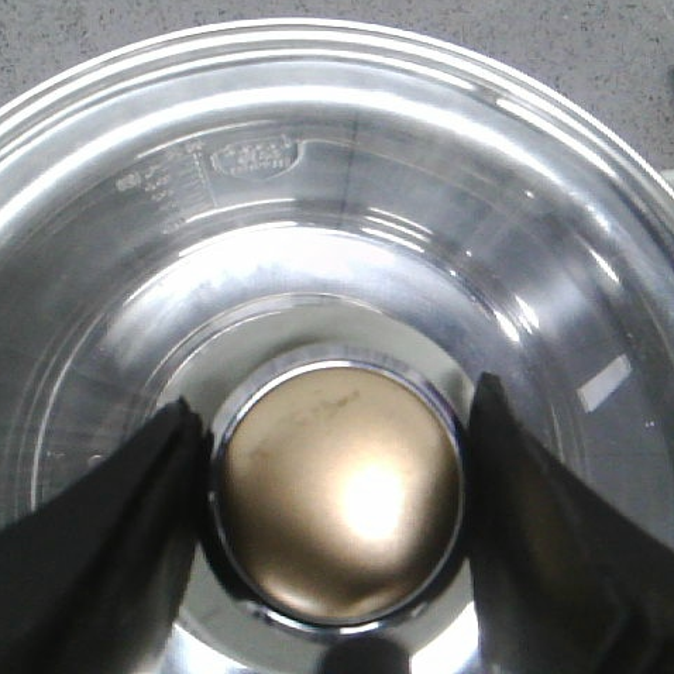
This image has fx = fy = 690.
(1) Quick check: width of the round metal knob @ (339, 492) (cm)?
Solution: 4 centimeters
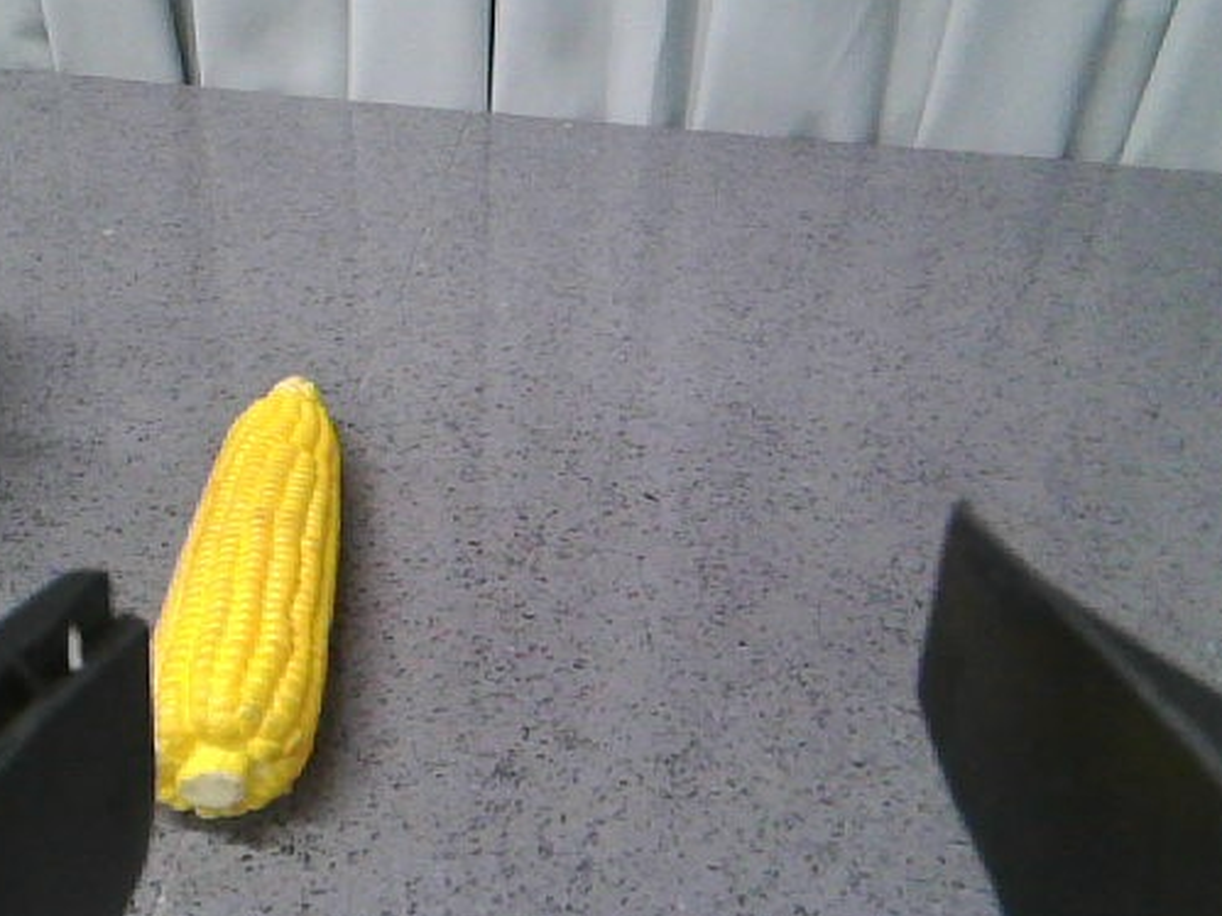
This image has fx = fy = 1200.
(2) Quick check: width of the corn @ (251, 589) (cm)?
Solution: 5 centimeters
